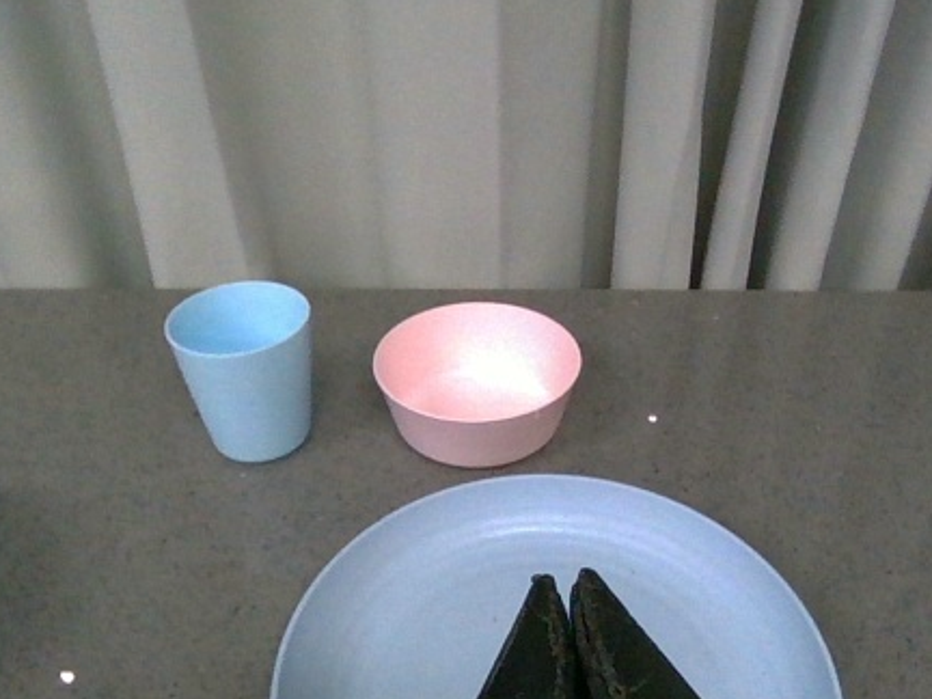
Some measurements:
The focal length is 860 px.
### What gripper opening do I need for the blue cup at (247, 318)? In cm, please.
7 centimetres

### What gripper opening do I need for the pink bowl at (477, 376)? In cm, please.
11 centimetres

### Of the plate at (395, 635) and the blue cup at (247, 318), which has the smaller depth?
the plate

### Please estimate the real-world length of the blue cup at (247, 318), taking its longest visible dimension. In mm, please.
102 millimetres

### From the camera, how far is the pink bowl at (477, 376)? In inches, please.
21 inches

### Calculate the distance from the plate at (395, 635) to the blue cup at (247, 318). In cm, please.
21 centimetres

